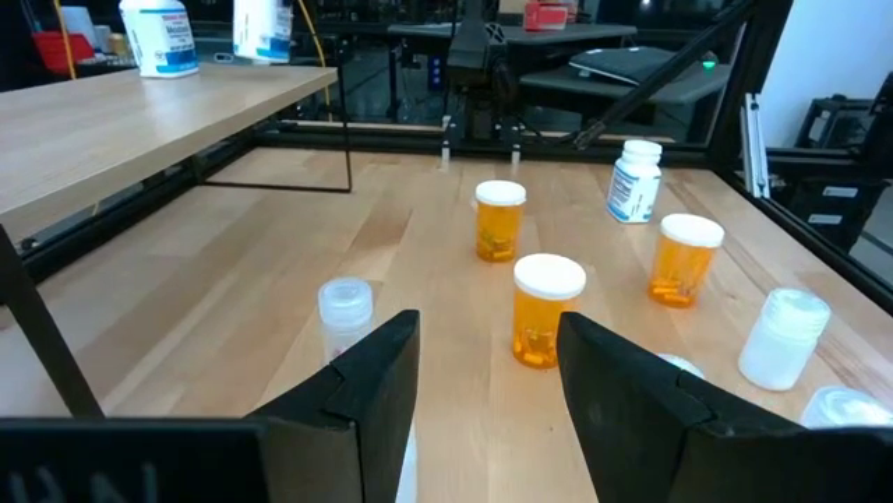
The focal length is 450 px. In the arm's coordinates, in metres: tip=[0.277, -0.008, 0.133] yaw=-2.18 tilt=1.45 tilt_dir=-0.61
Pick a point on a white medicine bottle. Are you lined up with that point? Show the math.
White medicine bottle: pixel (345, 294)
Where the gripper would land if lowered straight down: below the image
Offset right in the image ≈ -0.071 m
Offset up in the image ≈ 0.143 m
Image right, in the arm's axes = (cos(yaw), sin(yaw)) = (cos(-2.18), sin(-2.18)) = (-0.572, -0.820)
Image up, in the arm's axes = (-sin(yaw), cos(yaw)) = (0.820, -0.572)
Move = offset right * image right + offset up * image up = -0.071 * (-0.572, -0.820) + 0.143 * (0.820, -0.572) = (0.158, -0.024) m
New position = tip + move = (0.277, -0.008) + (0.158, -0.024) = (0.435, -0.032) m
Distance to move = sqrt(0.158^2 + (-0.024)^2) = 0.160 m
Lined up (within 0.02 m)? 0.160 >= 0.02, so no
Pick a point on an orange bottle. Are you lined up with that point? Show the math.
Orange bottle: pixel (692, 235)
Where the gripper would land if lowered straight down: below the image
Offset right in the image ≈ 0.177 m
Offset up in the image ≈ 0.226 m
Image right, in the arm's axes = (cos(yaw), sin(yaw)) = (cos(-2.18), sin(-2.18)) = (-0.572, -0.820)
Image up, in the arm's axes = (-sin(yaw), cos(yaw)) = (0.820, -0.572)
Move = offset right * image right + offset up * image up = 0.177 * (-0.572, -0.820) + 0.226 * (0.820, -0.572) = (0.084, -0.274) m
New position = tip + move = (0.277, -0.008) + (0.084, -0.274) = (0.361, -0.282) m
Distance to move = sqrt(0.084^2 + (-0.274)^2) = 0.287 m
Lined up (within 0.02 m)? 0.287 >= 0.02, so no
